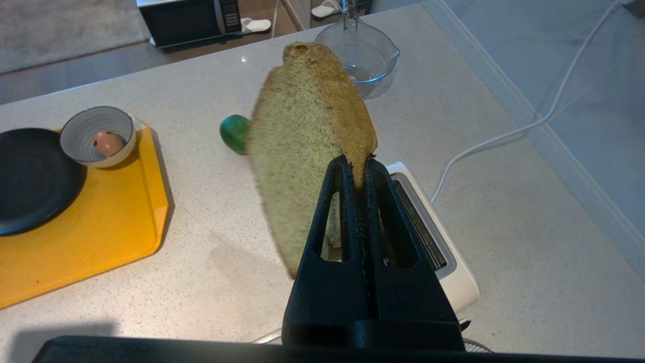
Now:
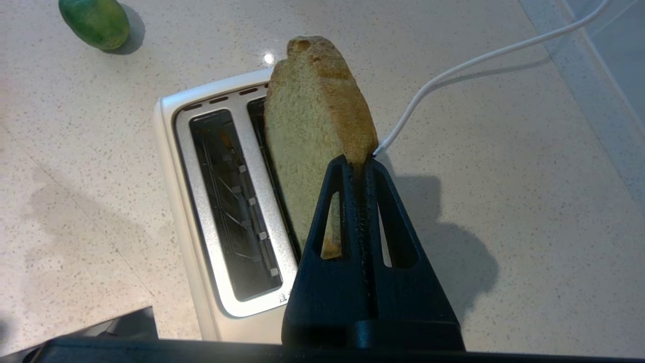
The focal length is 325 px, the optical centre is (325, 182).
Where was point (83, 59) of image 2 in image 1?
[227, 160]
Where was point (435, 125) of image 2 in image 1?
[460, 185]
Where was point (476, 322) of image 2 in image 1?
[511, 312]
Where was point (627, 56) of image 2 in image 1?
[570, 135]
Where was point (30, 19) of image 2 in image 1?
[190, 137]
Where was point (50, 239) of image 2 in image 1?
[226, 281]
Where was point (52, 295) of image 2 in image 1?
[234, 318]
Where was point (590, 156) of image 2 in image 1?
[562, 197]
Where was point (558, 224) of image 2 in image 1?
[551, 243]
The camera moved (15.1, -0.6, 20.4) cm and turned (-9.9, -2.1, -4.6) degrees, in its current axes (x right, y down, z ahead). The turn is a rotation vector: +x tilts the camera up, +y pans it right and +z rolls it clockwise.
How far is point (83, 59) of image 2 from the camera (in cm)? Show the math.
Match in image 1: (227, 160)
Lens distortion: small
Corrected for the turn = (227, 160) rotated by (9.9, 2.1, 4.6) degrees = (242, 95)
Parallax in x = 242 - 83 = 159 px
Pixels from centre = 242 - 325 = -83 px
Depth = (focal length × move right - pixels from centre × move ahead) / parallax = (325 × 15.1 - (-83) × 20.4) / 159 = (4907.5 - (-1693.2)) / 159 = 6600.7 / 159 = 41.5 cm
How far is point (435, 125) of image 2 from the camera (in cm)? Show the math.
Match in image 1: (460, 185)
Lens distortion: small
Corrected for the turn = (460, 185) rotated by (9.9, 2.1, 4.6) degrees = (477, 140)
Parallax in x = 477 - 435 = 42 px
Pixels from centre = 477 - 325 = 152 px
Depth = (focal length × move right - pixels from centre × move ahead) / parallax = (325 × 15.1 - 152 × 20.4) / 42 = (4907.5 - 3100.8) / 42 = 1806.7 / 42 = 43.0 cm
